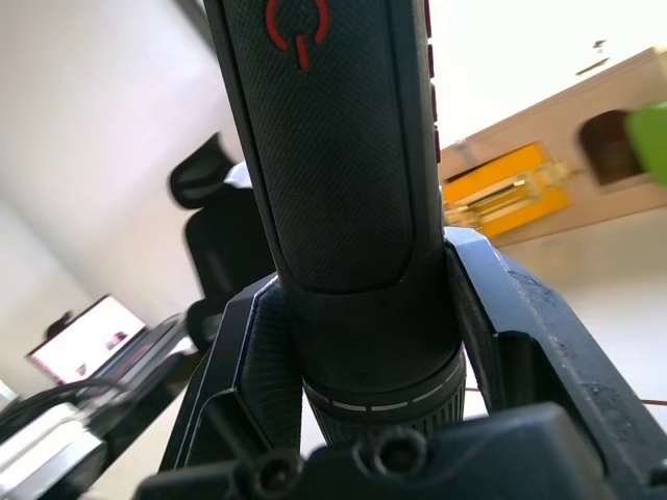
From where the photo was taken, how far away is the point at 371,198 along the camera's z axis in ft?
0.209

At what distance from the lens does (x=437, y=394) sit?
3.19 inches

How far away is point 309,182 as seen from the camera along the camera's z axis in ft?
0.208

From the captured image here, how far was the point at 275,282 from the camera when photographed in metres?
0.086

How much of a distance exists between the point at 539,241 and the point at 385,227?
344 millimetres

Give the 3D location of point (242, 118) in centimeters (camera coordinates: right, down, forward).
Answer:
(-1.4, -2.0, 6.3)

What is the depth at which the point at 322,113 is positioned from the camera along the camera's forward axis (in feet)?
0.194

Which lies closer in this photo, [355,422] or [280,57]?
[280,57]

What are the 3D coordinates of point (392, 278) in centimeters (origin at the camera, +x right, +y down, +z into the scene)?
(1.0, 0.6, 7.0)

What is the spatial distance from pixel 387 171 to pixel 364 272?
17 mm

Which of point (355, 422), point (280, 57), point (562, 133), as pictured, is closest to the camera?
point (280, 57)

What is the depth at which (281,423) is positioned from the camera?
0.069 meters

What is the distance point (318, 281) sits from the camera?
2.80 inches

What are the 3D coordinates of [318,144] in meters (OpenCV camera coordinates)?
(-0.003, -0.015, 0.061)

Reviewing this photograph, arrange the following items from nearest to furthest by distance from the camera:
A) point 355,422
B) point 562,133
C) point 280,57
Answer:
point 280,57, point 355,422, point 562,133

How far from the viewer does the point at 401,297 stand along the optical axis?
0.235 feet

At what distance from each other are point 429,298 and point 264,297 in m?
0.032

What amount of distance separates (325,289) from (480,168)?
0.291 metres

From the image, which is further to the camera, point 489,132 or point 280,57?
point 489,132

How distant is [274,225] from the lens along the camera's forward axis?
7.0 centimetres

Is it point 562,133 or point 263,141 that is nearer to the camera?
point 263,141
